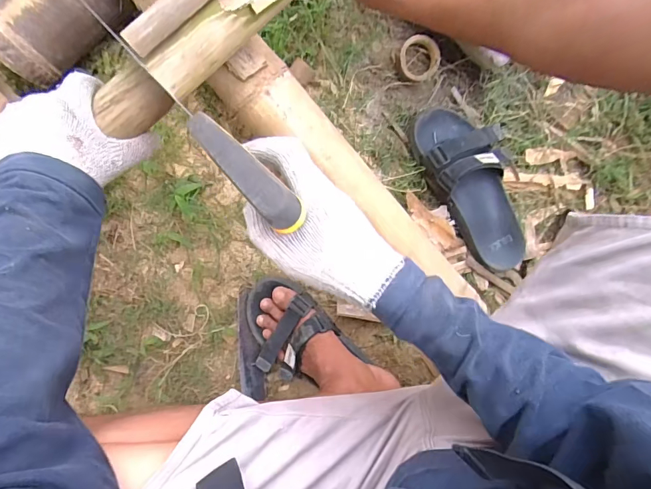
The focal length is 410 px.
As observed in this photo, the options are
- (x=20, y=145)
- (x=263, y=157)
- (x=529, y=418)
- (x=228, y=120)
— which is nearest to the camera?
(x=529, y=418)

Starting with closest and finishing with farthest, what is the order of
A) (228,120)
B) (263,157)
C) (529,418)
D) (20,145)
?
1. (529,418)
2. (263,157)
3. (20,145)
4. (228,120)

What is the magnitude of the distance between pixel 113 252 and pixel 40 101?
1.002 feet

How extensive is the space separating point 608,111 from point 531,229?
0.212 meters

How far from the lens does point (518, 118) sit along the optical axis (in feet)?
2.151

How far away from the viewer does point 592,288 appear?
1.205 ft

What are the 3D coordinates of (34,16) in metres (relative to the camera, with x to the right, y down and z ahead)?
(-0.367, -0.287, 0.520)

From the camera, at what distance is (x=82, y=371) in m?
0.664

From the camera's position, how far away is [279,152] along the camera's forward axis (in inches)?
13.01

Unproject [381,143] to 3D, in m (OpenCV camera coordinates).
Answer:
(0.088, -0.159, 0.649)

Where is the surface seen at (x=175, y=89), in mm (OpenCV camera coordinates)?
(-158, -164, 435)

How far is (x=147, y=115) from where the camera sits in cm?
43.9

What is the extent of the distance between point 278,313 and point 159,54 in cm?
38.0

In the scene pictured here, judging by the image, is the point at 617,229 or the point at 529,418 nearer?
the point at 529,418

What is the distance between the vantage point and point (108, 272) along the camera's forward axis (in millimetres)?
654

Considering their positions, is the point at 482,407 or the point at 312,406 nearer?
the point at 482,407

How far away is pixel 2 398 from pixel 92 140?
24.7cm

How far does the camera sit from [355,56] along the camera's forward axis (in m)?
0.638

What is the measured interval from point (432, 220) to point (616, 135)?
1.082 ft

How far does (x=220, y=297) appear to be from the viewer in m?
0.660

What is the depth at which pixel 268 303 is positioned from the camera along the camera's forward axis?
638 millimetres

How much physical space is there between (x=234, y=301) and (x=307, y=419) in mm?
291

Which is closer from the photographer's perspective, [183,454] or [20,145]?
[183,454]
